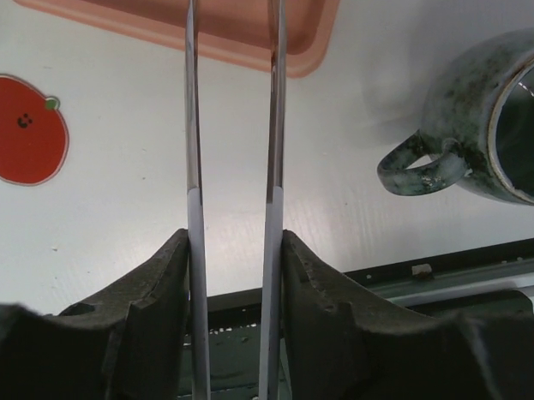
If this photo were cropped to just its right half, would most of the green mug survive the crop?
Yes
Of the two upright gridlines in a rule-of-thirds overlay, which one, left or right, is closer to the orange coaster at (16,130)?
Left
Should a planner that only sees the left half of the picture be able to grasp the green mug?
No
